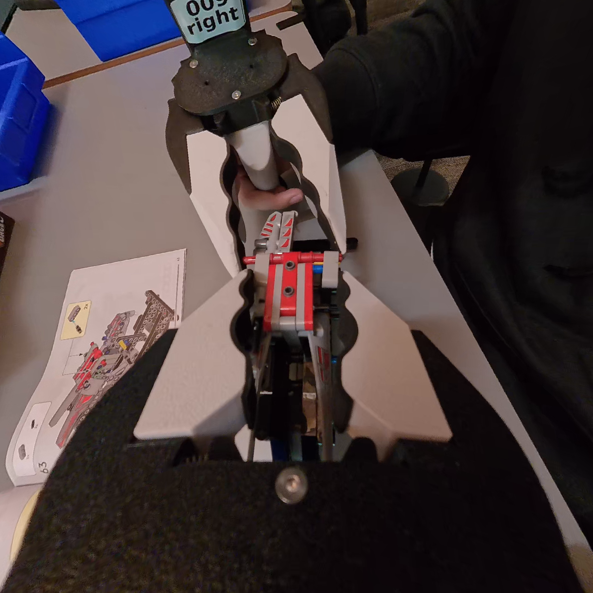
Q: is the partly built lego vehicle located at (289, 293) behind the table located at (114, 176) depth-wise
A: No.
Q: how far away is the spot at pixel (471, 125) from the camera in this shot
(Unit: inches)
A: 11.3 inches.
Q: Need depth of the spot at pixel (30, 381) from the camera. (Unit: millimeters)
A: 235 millimeters.
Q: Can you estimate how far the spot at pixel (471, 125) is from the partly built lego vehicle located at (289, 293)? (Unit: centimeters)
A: 30.1 centimeters.
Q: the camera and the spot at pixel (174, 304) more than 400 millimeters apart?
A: No.
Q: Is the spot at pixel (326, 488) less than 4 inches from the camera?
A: Yes.
